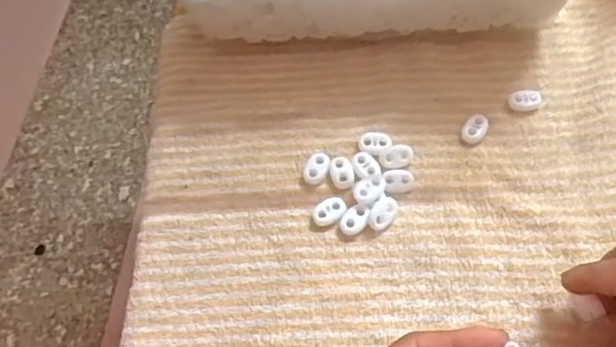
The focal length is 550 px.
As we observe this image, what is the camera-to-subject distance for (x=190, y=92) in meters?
0.405

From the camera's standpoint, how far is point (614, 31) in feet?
1.281

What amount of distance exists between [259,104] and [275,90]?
0.049ft

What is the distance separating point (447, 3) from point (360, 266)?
181 millimetres

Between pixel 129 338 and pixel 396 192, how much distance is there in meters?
0.186

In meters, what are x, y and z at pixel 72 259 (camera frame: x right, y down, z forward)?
(-0.376, 0.137, 0.916)

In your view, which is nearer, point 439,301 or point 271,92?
point 439,301

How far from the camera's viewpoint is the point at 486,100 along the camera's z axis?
15.10 inches

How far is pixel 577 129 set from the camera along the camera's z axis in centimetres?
36.5

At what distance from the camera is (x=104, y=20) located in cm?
112.3

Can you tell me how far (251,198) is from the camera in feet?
1.209

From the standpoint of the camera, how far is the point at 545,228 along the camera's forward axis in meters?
0.338

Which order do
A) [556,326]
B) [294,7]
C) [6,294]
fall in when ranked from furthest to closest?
[6,294] → [294,7] → [556,326]

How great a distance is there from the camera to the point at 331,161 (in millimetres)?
369

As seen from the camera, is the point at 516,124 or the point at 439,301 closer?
the point at 439,301

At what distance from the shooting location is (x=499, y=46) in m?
0.399

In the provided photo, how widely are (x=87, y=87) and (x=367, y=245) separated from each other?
859 mm

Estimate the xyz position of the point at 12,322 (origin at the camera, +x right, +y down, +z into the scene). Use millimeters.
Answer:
(-446, 226, 871)

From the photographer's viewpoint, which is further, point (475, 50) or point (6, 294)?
point (6, 294)

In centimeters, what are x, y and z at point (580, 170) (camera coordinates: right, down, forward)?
(17.8, -0.2, 35.3)

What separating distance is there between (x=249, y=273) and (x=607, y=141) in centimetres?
25.0

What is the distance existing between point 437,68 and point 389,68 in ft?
0.113

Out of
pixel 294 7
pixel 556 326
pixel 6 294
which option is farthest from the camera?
pixel 6 294
